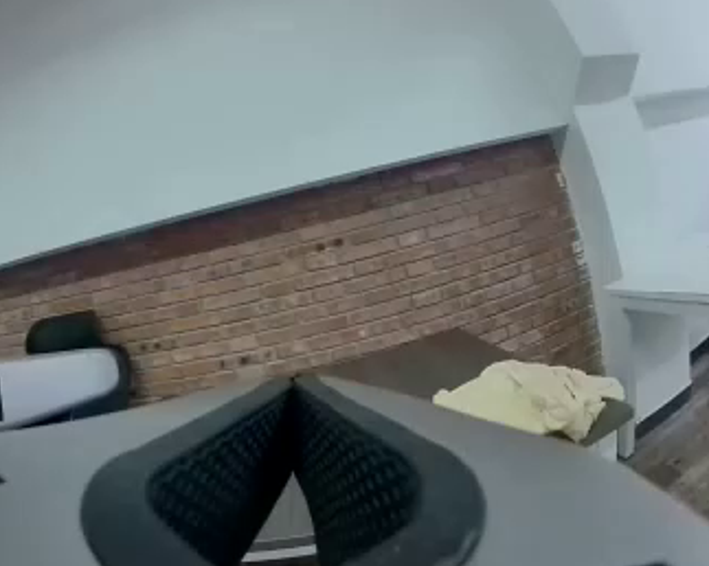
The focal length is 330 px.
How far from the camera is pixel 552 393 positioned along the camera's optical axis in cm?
56.5

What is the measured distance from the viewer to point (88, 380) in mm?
125

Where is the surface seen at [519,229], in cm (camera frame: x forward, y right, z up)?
(132.7, 68.0, 20.0)

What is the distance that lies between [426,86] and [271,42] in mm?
619

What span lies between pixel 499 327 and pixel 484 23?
1257 millimetres

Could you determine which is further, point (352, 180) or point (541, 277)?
point (541, 277)

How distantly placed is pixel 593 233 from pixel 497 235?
44.2cm

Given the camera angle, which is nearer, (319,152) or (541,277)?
(319,152)

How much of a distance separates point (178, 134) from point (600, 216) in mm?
1667

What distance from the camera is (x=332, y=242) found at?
48.23 inches

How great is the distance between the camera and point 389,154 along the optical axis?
3.612 ft

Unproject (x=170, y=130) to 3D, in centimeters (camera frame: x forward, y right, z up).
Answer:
(98.5, -65.4, 53.4)

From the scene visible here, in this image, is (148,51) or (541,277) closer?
(148,51)

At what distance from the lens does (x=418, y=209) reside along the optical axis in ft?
4.141

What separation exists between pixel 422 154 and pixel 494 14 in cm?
78.6

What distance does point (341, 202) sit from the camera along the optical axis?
4.003 ft

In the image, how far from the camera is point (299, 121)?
41.39 inches

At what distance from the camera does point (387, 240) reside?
125.3 cm

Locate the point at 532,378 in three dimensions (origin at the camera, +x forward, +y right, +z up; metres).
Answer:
(0.648, 0.352, -0.195)

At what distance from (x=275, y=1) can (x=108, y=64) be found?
0.747 metres

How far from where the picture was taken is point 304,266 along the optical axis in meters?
1.217
